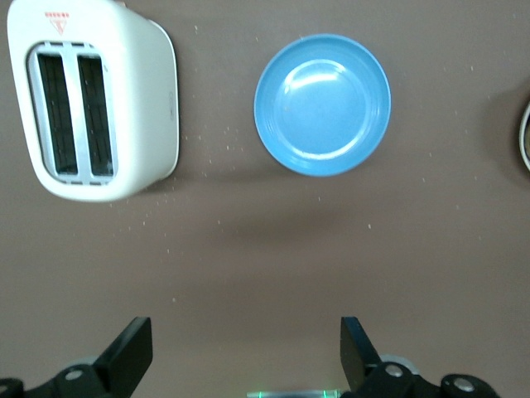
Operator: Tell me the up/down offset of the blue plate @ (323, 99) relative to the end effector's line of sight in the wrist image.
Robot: Measured in the wrist cam image, the blue plate @ (323, 99)'s vertical distance from the end effector's aim line is 189 millimeters up.
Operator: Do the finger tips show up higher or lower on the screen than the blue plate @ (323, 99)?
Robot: In the image, the finger tips appear lower than the blue plate @ (323, 99).
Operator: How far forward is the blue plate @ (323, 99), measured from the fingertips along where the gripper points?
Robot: The remaining forward travel before the fingers are even with the blue plate @ (323, 99) is 333 millimeters.
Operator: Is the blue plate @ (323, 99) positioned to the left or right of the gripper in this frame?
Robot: Aligning the TCP with the blue plate @ (323, 99) requires a shift to the right.
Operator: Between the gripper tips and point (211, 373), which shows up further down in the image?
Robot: In the image, point (211, 373) appears further down.
